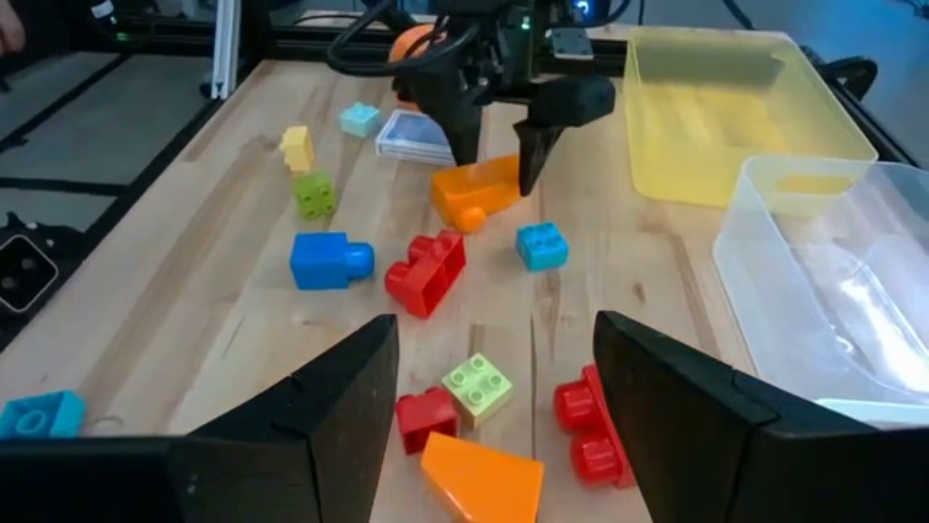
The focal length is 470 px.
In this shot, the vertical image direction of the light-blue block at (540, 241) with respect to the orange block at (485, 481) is up.
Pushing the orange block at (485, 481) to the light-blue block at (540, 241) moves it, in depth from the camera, farther
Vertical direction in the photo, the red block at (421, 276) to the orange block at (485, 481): down.
